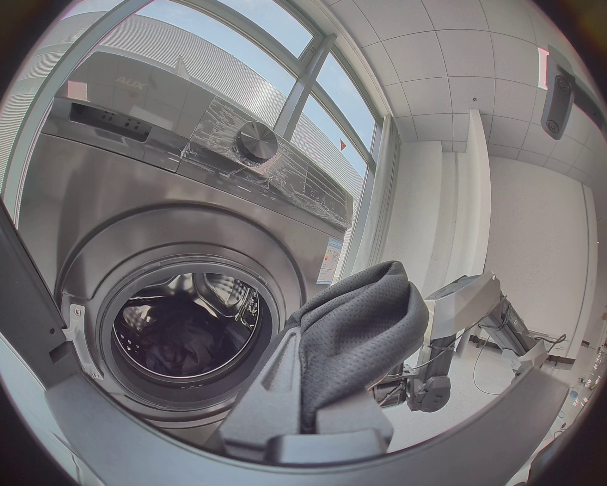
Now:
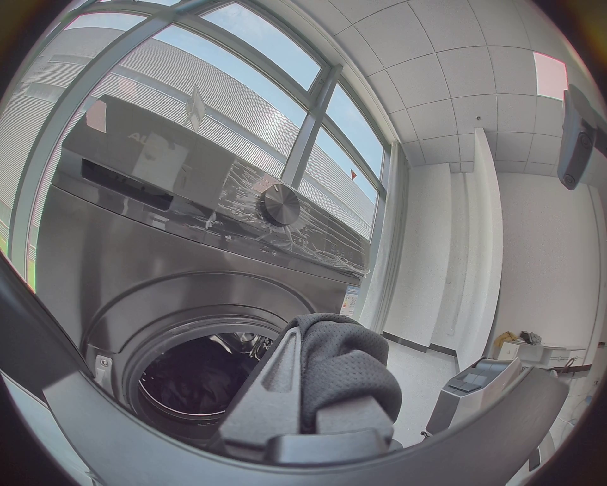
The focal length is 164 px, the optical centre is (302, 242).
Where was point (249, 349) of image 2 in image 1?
[234, 312]
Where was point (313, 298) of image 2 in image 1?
[292, 245]
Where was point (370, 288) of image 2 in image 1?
[357, 258]
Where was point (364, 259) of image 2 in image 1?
[346, 212]
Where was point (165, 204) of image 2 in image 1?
[143, 136]
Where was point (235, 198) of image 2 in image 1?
[211, 131]
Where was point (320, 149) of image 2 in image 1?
[308, 119]
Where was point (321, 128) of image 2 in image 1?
[311, 96]
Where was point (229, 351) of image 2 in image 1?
[214, 315]
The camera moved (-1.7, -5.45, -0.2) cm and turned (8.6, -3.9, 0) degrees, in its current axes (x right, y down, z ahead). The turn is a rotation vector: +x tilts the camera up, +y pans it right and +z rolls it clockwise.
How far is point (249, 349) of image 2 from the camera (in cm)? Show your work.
Same point in image 1: (234, 312)
Lens distortion: too large to triangulate
Estimated depth ≈ 53.6 cm
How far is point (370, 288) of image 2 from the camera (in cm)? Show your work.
Same point in image 1: (357, 258)
Lens distortion: small
Without the rotation = (357, 258) rotated by (-8.6, 3.9, 0) degrees = (371, 284)
Shift in y = 284 - 288 = -4 px, too small to triangulate
Estimated depth ≈ 180.3 cm
